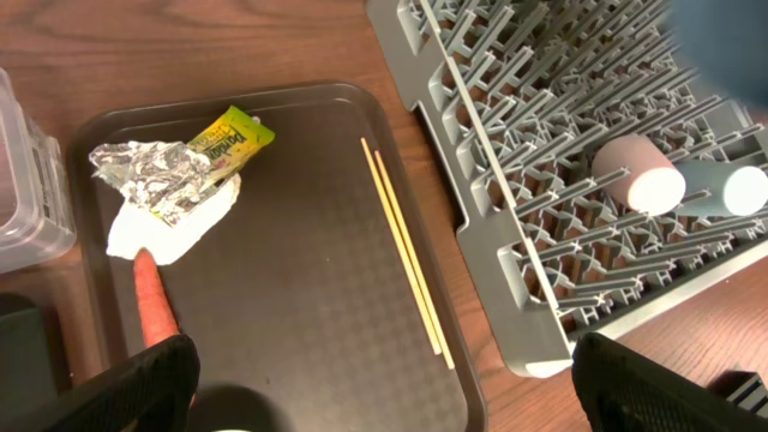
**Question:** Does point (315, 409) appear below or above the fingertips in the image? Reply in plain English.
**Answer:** Point (315, 409) appears below the fingertips in the image.

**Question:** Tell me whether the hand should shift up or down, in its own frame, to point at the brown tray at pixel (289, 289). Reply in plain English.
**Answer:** To aim directly at the brown tray at pixel (289, 289), the end effector must shift, in its own frame, down.

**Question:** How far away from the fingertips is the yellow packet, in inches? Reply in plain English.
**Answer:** The distance separating the yellow packet from the fingertips is 13.0 in.

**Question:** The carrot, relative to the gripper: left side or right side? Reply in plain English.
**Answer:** The carrot lies to the gripper's left.

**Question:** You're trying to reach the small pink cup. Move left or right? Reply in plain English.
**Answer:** To reach the small pink cup, the hand has to go right.

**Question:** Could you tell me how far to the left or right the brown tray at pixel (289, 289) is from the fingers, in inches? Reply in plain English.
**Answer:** Centering the tool tip on the brown tray calls for a sideways translation of 3.6 in left.

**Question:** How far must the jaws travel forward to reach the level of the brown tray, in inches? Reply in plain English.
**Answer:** To be level with the brown tray, the gripper must still advance 9.0 in.

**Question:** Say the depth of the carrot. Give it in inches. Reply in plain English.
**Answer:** The distance between the lens and the carrot is 12.3 in.

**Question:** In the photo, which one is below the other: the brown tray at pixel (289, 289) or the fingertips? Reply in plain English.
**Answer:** In the photo, the fingertips are below the brown tray at pixel (289, 289).

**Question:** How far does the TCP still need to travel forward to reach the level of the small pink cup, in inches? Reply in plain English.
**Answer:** The remaining forward travel before the fingers are even with the small pink cup is 12.1 in.

